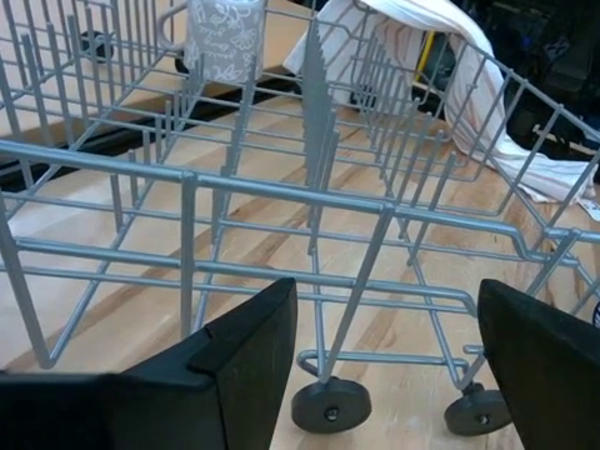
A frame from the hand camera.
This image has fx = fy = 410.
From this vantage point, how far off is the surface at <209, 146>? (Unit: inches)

That's 19.1 inches.

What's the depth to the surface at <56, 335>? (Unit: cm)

Somewhere near 26.5 centimetres.

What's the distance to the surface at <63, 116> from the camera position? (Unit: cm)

Approximately 40.2 centimetres.

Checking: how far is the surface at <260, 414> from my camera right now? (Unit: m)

Somewhere near 0.079 metres.

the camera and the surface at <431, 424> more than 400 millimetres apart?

no

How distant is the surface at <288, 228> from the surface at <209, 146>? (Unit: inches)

Roughly 6.5 inches.

